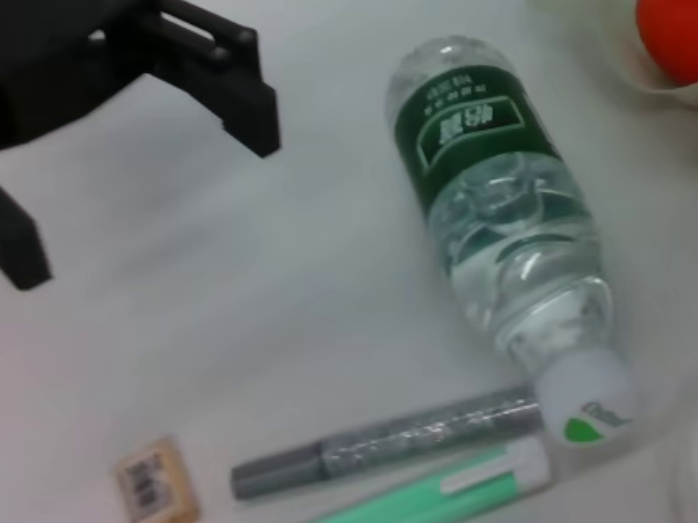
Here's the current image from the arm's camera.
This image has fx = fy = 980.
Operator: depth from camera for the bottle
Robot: 346 mm
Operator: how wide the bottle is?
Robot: 55 mm
